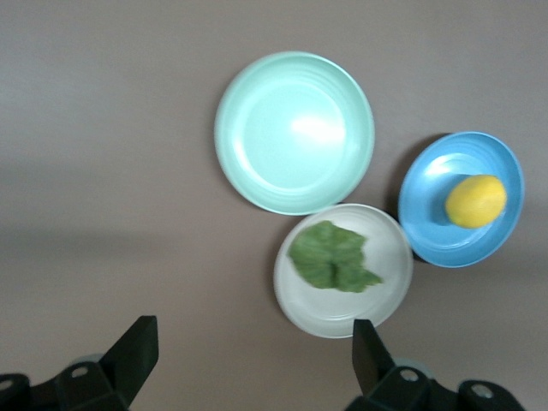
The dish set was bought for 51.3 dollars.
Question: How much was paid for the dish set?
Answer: The dish set cost 51.3 dollars.

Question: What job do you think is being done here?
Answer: Probably placing food on plates

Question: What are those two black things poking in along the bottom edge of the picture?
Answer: They look like the two jaws of a gripper.

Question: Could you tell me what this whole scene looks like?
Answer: Three round dishes sit close together on a plain greyish-beige surface. The largest, in pale teal, is empty, while a white one holds a green leaf and a blue one holds a yellow lemon.

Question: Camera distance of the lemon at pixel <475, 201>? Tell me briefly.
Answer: It's 17.1 in away.

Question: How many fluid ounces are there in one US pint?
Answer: 16 fluid ounces

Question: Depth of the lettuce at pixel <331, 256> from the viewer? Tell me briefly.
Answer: About 17.7 in from the camera.

